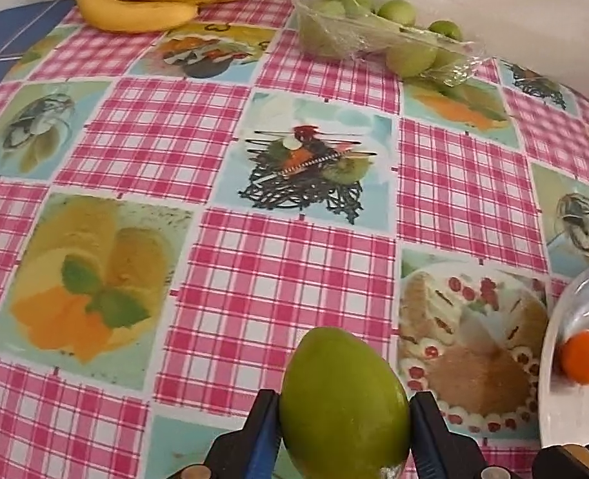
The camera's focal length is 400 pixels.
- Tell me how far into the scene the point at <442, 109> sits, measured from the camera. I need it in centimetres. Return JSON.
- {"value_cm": 32}
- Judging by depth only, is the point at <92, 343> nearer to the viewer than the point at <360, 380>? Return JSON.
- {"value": false}
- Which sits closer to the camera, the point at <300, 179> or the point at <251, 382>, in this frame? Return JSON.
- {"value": "point at <251, 382>"}
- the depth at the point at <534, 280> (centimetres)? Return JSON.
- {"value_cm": 24}
